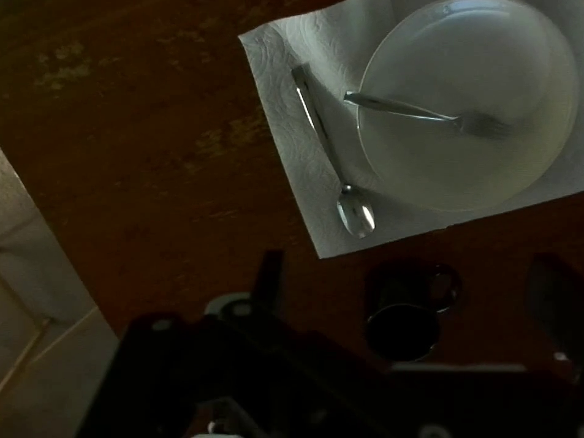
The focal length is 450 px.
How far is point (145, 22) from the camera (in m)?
0.475
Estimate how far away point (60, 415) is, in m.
1.827
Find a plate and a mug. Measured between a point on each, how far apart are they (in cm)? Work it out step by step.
Plate: pixel (464, 171), depth ≈ 50.1 cm
Mug: pixel (402, 331), depth ≈ 51.9 cm
Offset across the image ≈ 19.3 cm
Depth offset = 51.9 - 50.1 = 1.8 cm
Total distance = √(offset across the image² + depth offset²) = √(19.3² + 1.8²) = 19.4 cm
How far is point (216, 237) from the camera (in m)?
0.575
